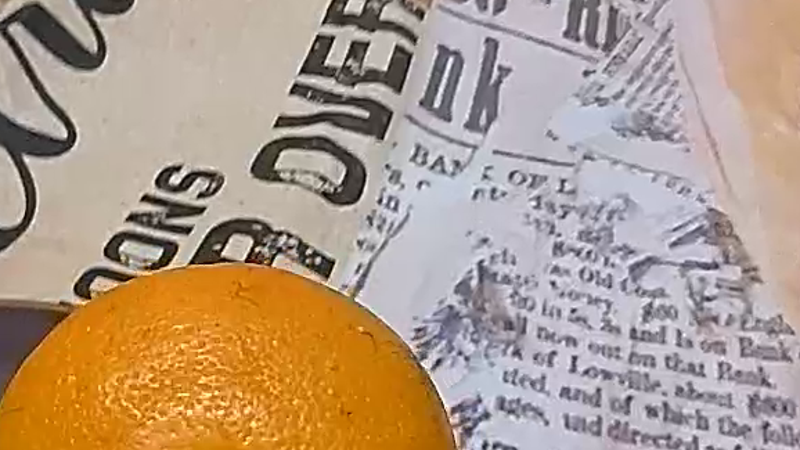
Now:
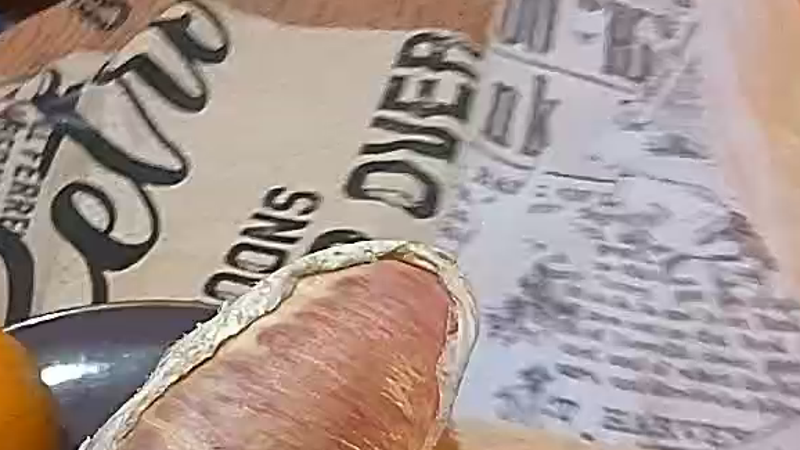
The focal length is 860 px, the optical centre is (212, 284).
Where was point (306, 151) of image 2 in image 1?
[211, 121]
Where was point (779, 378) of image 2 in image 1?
[763, 420]
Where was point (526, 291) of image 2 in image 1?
[464, 299]
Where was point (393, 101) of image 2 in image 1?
[317, 65]
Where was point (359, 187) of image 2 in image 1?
[269, 167]
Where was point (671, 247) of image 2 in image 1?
[639, 249]
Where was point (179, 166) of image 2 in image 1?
[64, 135]
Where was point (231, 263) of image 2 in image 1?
[111, 256]
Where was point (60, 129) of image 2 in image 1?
out of view
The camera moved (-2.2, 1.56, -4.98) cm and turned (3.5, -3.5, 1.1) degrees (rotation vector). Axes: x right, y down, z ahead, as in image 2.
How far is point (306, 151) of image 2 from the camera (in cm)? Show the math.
Same point in image 1: (211, 121)
Lens distortion: small
With the camera's turn undone = (211, 121) rotated by (-3.5, 3.5, -1.1) degrees = (261, 174)
Disparity in x = 261 − 306 = -45 px
Pixels from centre = 261 − 212 = 49 px
Depth = (focal length × move right − pixels from centre × move ahead) ÷ disparity = (860 × (-2.2) − 49 × (-4.98)) ÷ (-45) = (-1892 − (-244.02)) ÷ (-45) = -1647.98 ÷ (-45) = 36.6 cm
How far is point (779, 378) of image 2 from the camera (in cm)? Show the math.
Same point in image 1: (763, 420)
Lens distortion: too large to triangulate
Depth by eye ≈ 23.5 cm
